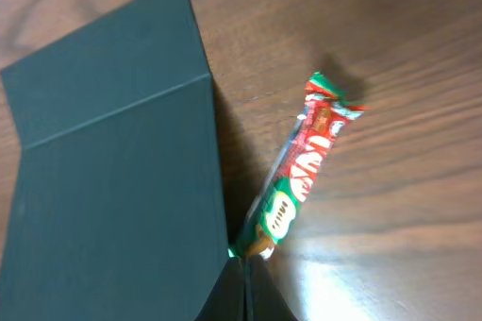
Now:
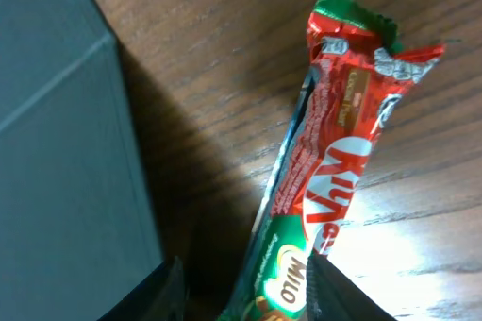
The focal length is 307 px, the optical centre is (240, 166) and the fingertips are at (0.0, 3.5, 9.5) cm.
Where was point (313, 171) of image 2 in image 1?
[300, 152]
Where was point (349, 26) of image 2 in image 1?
[325, 90]
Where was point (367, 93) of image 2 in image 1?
[329, 119]
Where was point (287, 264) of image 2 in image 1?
[279, 205]
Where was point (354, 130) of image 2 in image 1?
[321, 134]
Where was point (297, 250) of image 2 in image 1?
[286, 197]
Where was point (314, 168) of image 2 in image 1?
[301, 150]
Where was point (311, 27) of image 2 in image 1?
[309, 87]
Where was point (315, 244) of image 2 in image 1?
[296, 194]
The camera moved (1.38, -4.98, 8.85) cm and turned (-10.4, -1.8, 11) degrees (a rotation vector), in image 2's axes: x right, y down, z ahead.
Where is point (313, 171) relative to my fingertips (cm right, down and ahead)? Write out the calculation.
Same point in image 1: (300, 152)
Lens distortion: small
Without the rotation = (300, 152) rotated by (10.4, 1.8, -11) degrees = (303, 82)
Shift in y = 82 - 171 = -89 px
Pixels from centre = 82 - 166 = -84 px
Depth = (focal length * move down - pixels from centre * move ahead) / shift = (307 * (-4.98) - (-84) * 8.85) / (-89) = (-1528.86 - (-743.4)) / (-89) = -785.46 / (-89) = 8.8 cm
Right of the camera = (x - centre x) * depth / focal length = (313 - 240) * 8.8 / 307 = 2.1 cm
Down from the camera = (y - centre y) * depth / focal length = (171 - 166) * 8.8 / 307 = 0.1 cm
From the fingertips = (right, down, depth) - fingertips = (2.1, 0.1, 8.8) - (0.0, 3.5, 9.5) = (2.1, -3.4, -0.7) cm
Would the fingertips close on that exact spot? no
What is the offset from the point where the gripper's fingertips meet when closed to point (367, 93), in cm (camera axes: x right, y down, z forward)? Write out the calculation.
Same point in image 1: (329, 119)
Lens distortion: small
Without the rotation = (329, 119) rotated by (10.4, 1.8, -11) degrees = (328, 41)
Shift in y = 41 - 93 = -52 px
Pixels from centre = 41 - 166 = -125 px
Depth = (focal length * move down - pixels from centre * move ahead) / shift = (307 * (-4.98) - (-125) * 8.85) / (-52) = (-1528.86 - (-1106.25)) / (-52) = -422.61 / (-52) = 8.1 cm
Right of the camera = (x - centre x) * depth / focal length = (367 - 240) * 8.1 / 307 = 3.4 cm
Down from the camera = (y - centre y) * depth / focal length = (93 - 166) * 8.1 / 307 = -1.9 cm
From the fingertips = (right, down, depth) - fingertips = (3.4, -1.9, 8.1) - (0.0, 3.5, 9.5) = (3.4, -5.4, -1.4) cm
Would the fingertips close on that exact spot? no
